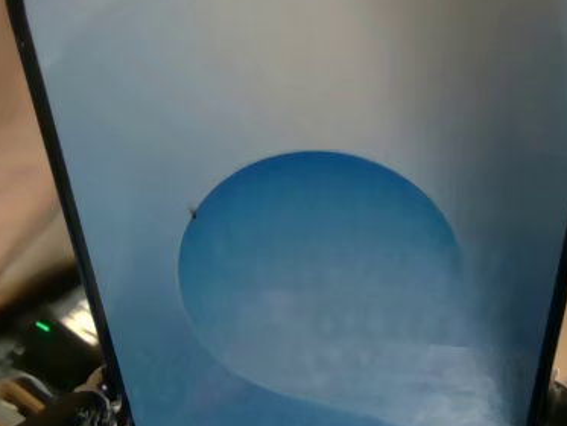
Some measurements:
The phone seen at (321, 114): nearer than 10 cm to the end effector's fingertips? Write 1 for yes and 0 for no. 1
